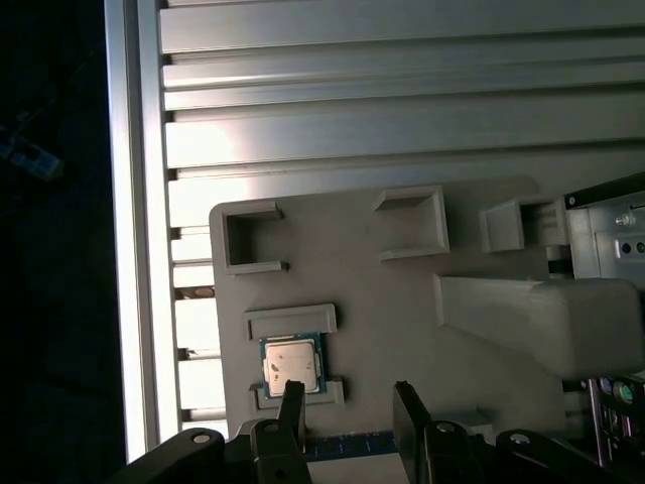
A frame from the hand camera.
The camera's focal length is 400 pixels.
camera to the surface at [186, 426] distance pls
Close to 0.259 meters.
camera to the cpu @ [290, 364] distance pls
Close to 0.242 meters.
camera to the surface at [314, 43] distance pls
Close to 0.272 meters.
